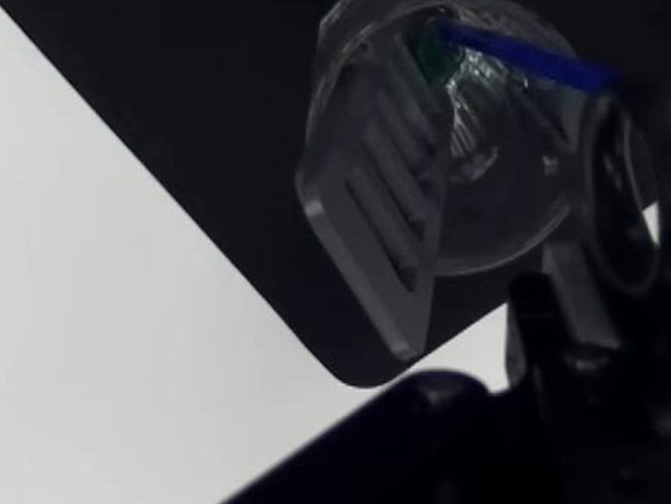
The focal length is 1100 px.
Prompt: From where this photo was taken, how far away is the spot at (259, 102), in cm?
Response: About 41 centimeters.

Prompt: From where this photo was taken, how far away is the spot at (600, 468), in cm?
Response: About 10 centimeters.

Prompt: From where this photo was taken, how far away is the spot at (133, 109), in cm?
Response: About 41 centimeters.

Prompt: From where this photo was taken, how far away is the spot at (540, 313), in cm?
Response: About 16 centimeters.

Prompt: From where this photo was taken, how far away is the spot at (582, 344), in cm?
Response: About 13 centimeters.

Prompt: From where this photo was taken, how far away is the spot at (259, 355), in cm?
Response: About 46 centimeters.

